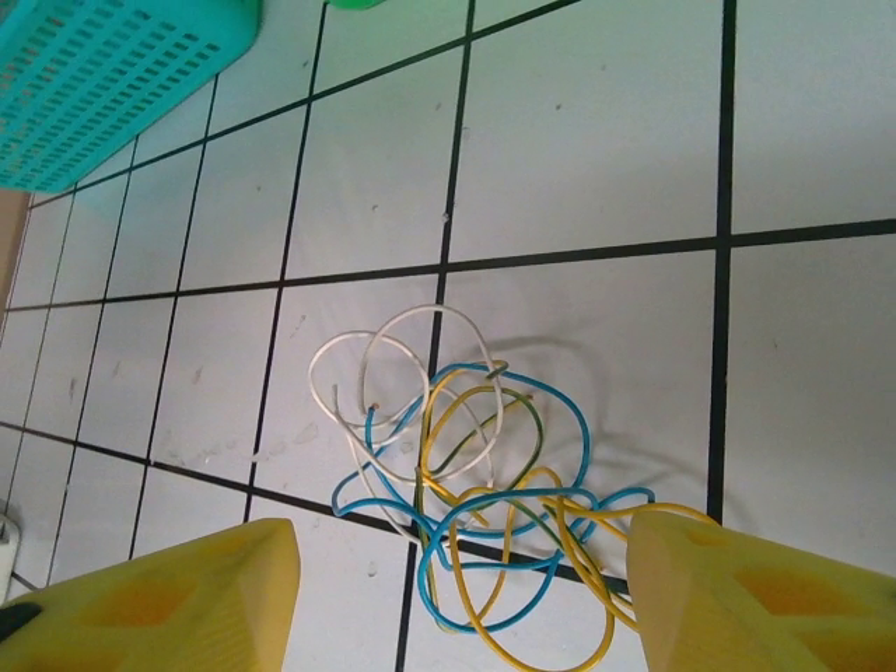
would 4.7 inches of forward travel leave the gripper short of the teal basket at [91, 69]
Answer yes or no.
yes
how far to strafe and how far to raise or lower to aim at the teal basket
Use inches. Digits only. Count right and down as positive.
(-8.2, -2.8)
